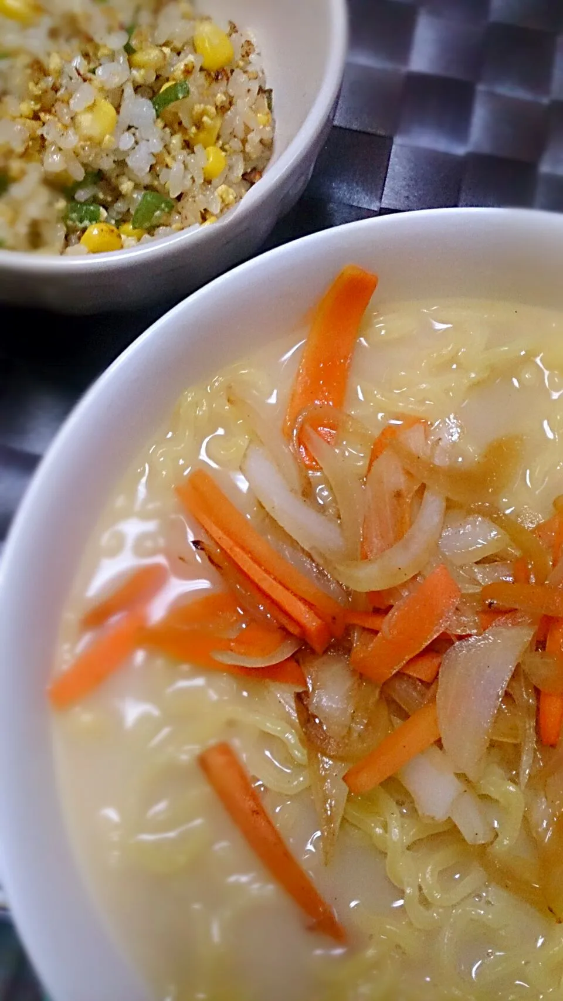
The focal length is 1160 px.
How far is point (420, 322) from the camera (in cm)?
29.4
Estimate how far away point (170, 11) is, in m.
0.306
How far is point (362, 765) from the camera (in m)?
0.256
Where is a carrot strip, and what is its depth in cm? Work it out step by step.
Location: (329, 350)
Edges: (302, 457), (358, 268)
Size in pixels = √((358 − 302)² + (457 − 268)²) = 197 px
Physical size ≈ 4.8 cm
Distance = focal length × physical size / size in pixels = 1160 × 4.8 / 197 = 28.3 cm
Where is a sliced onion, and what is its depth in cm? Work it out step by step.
Location: (477, 691)
Edges: (453, 765), (499, 623)
Size in pixels = √((499 − 453)² + (765 − 623)²) = 149 px
Physical size ≈ 3.3 cm
Distance = focal length × physical size / size in pixels = 1160 × 3.3 / 149 = 25.7 cm
